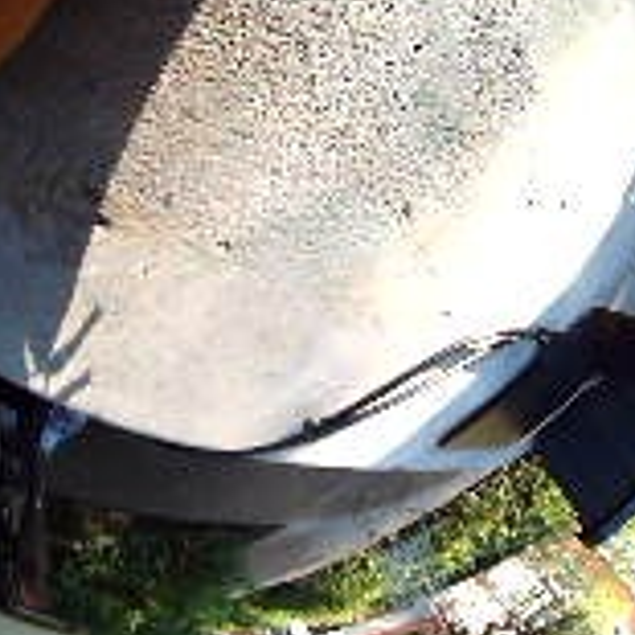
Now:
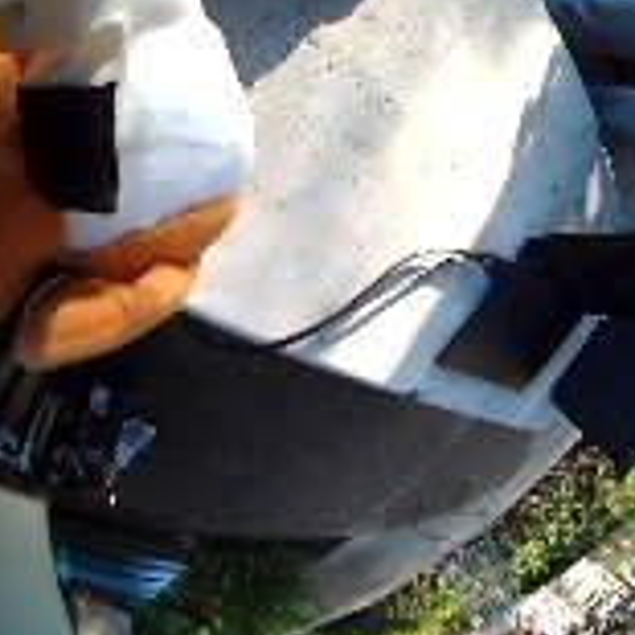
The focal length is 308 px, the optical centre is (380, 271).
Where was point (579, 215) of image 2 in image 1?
[634, 275]
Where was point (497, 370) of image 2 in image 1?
[496, 440]
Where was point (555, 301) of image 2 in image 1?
[580, 370]
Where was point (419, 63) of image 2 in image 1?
[576, 15]
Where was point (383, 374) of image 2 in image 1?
[372, 461]
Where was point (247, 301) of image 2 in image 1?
[167, 409]
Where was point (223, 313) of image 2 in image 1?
[127, 421]
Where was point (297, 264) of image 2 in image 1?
[260, 363]
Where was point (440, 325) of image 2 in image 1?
[456, 409]
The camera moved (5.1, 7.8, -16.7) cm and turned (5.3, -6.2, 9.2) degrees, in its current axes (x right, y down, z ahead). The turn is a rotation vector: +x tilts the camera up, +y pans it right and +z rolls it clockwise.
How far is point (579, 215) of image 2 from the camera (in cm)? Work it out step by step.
Same point in image 1: (634, 275)
Lens distortion: too large to triangulate
Estimated depth ≈ 50.4 cm
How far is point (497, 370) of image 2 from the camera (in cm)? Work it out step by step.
Same point in image 1: (496, 440)
Lens distortion: too large to triangulate
Estimated depth ≈ 55.5 cm
